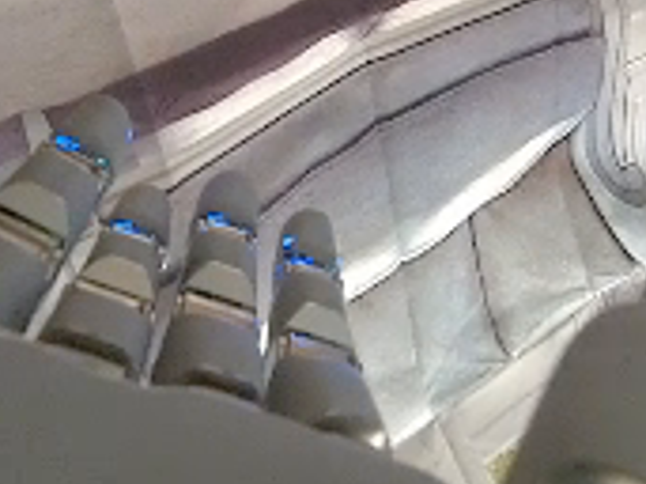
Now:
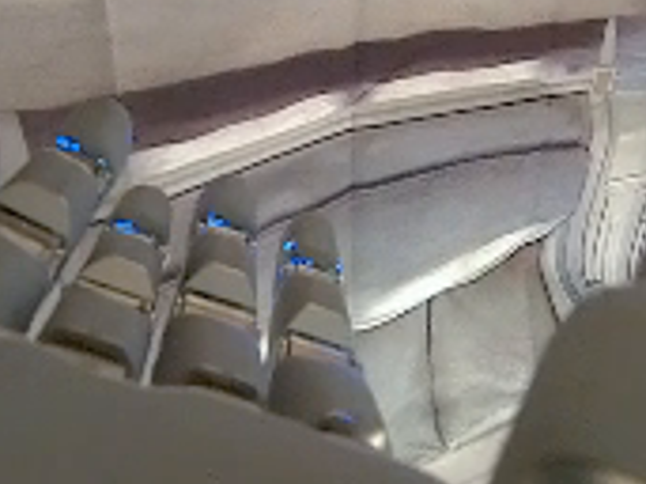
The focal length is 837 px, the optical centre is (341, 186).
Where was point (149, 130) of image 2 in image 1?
[172, 103]
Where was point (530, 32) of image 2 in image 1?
out of view
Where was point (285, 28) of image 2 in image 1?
out of view
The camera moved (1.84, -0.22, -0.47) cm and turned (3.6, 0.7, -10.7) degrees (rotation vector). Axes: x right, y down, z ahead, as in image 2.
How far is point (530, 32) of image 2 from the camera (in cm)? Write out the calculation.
Match in image 1: out of view, so can't triangulate
Depth by eye ≈ 80.3 cm
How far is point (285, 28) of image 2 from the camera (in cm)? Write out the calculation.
Match in image 1: out of view, so can't triangulate
Depth by eye ≈ 60.2 cm
